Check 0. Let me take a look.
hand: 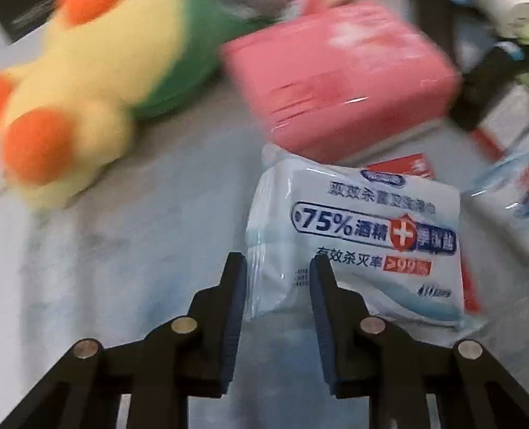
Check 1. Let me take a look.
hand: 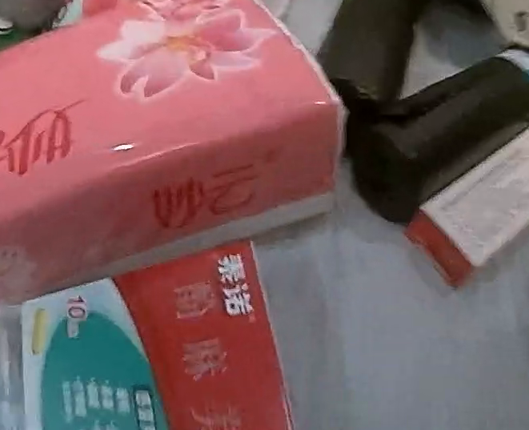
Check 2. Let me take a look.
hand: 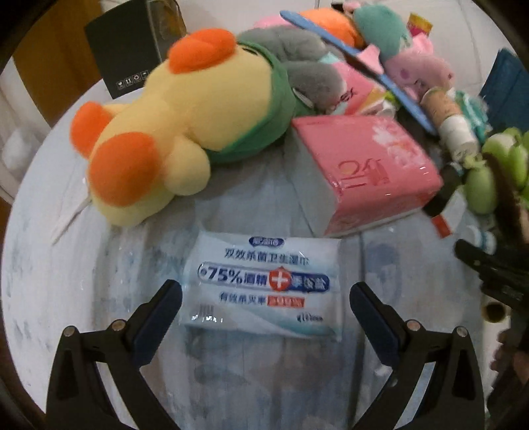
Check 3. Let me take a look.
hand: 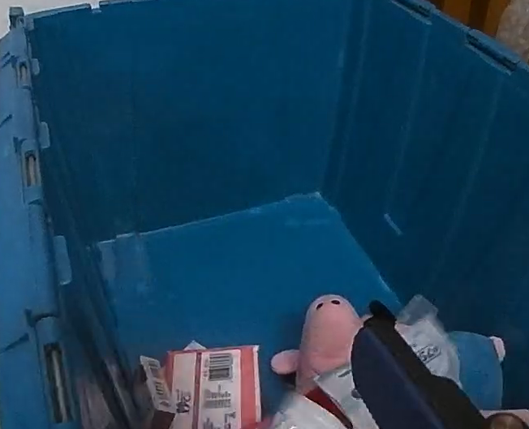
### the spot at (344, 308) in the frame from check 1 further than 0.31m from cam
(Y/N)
N.

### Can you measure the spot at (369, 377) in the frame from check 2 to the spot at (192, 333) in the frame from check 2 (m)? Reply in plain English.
It comes to 0.137m.

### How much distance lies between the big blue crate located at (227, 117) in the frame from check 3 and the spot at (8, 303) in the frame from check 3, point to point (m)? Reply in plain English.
My estimate is 0.434m.

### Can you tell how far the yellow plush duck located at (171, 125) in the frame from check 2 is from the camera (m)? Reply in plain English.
Close to 0.096m.

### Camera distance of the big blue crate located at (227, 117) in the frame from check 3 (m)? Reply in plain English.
I'd say 0.575m.

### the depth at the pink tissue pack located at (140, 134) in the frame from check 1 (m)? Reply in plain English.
0.119m.

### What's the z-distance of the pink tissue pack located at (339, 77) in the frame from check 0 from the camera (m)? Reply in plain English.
About 0.150m from the camera.

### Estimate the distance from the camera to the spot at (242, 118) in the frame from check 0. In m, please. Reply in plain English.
About 0.206m.

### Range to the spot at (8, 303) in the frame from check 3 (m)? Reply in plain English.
Its depth is about 0.171m.

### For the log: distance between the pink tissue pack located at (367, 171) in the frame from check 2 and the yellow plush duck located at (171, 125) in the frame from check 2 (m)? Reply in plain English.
My estimate is 0.121m.

